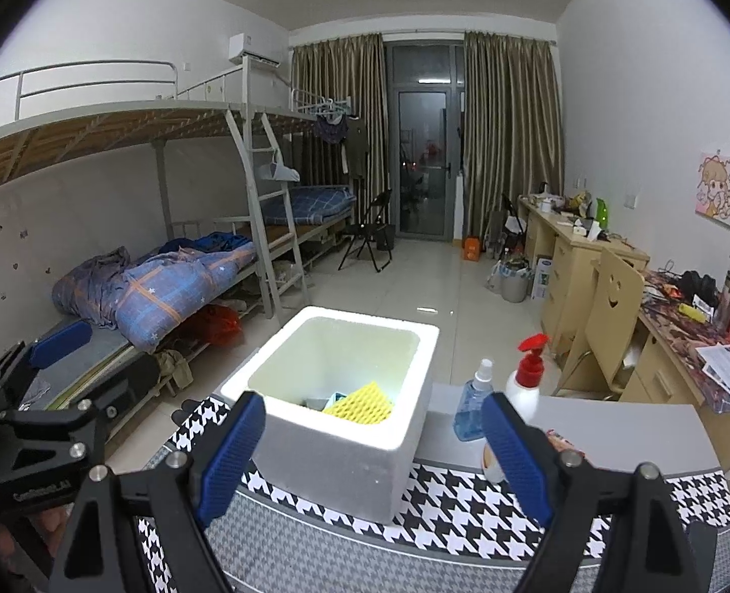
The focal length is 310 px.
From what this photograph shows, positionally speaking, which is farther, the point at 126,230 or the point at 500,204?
the point at 500,204

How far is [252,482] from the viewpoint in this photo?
12.65 inches

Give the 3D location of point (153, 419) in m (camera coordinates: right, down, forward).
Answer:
(-1.119, 0.627, 1.257)

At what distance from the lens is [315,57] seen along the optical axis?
10.106 ft

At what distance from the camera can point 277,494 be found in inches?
12.20

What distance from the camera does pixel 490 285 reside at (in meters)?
2.549

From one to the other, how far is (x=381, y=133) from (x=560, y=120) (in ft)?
7.065

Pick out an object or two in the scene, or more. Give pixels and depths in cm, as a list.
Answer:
- white foam box (344, 407): 33.8 cm
- blue spray bottle (471, 404): 35.4 cm

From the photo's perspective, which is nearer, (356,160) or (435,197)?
(356,160)

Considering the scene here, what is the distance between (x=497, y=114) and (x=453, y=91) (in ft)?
1.972

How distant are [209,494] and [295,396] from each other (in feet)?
1.002

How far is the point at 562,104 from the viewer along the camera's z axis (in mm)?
2525

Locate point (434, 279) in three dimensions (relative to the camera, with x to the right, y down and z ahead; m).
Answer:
(0.629, -0.155, 2.758)

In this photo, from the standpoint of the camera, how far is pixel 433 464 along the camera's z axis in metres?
0.348

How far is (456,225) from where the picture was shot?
11.978 feet

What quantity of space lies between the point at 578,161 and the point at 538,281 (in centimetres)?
143.9

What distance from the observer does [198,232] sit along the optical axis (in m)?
2.215

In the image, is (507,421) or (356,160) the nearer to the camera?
(507,421)
